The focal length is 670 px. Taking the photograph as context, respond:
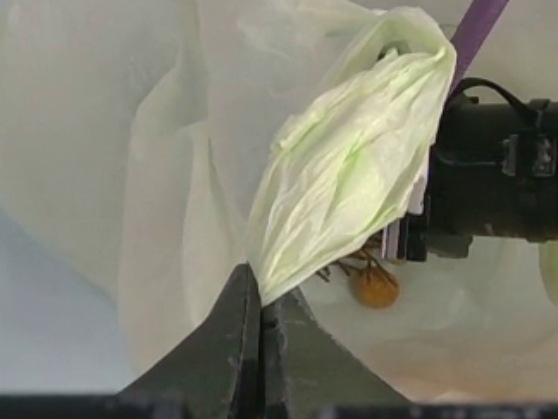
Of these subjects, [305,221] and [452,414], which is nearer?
[452,414]

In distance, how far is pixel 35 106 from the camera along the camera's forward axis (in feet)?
1.172

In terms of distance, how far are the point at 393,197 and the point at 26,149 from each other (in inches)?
10.47

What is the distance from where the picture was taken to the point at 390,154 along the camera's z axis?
0.508ft

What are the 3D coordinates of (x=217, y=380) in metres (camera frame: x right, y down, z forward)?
(-0.008, 0.022, 0.091)

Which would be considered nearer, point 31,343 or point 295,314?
point 295,314

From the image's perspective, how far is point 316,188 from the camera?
0.473 feet

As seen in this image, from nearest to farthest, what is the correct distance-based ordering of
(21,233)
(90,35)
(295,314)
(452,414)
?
(452,414), (295,314), (90,35), (21,233)

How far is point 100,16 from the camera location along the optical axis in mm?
345

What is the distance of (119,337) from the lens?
0.408 metres

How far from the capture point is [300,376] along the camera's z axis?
0.093 metres

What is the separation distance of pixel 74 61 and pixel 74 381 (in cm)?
18.0

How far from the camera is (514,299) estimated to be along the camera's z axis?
42.2 centimetres

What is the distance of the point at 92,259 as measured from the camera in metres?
0.372

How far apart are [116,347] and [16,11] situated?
19.3cm

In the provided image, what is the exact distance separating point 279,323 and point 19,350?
32.2 cm

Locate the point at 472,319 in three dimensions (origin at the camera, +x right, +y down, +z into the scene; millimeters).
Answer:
(116, 66, 427)

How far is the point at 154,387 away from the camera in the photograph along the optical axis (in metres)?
0.089

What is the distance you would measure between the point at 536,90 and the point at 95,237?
24.2cm

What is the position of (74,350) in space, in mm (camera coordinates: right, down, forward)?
(-118, 81, 402)

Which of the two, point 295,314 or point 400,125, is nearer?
point 295,314

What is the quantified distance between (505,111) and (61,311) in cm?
26.9

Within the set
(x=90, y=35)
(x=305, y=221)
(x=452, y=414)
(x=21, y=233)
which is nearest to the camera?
(x=452, y=414)
